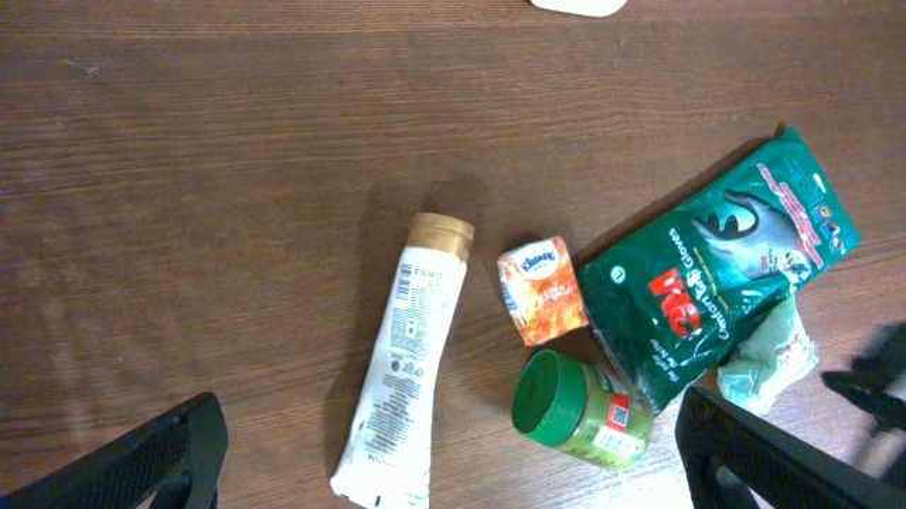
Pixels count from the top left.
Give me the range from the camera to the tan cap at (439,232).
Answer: 0.322 m
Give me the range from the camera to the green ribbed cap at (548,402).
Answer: 0.316 m
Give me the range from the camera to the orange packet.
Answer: 0.354 m
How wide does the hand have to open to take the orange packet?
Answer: 0.057 m
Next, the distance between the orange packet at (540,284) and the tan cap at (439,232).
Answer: 0.091 m
